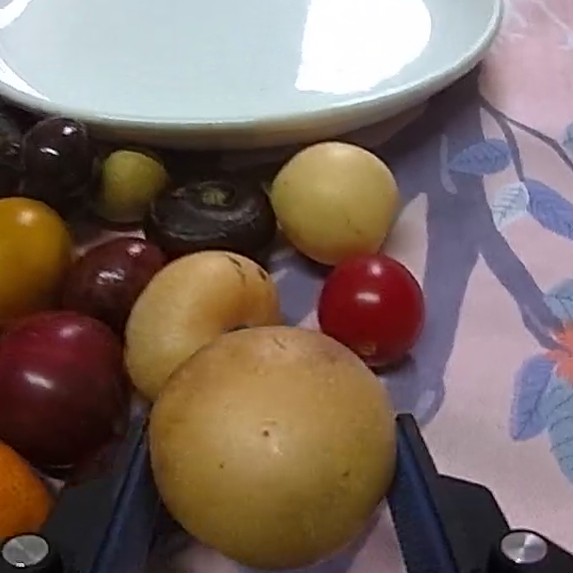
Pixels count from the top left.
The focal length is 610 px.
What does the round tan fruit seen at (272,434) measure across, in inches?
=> 1.7 inches
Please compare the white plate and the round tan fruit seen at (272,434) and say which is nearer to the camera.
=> the round tan fruit
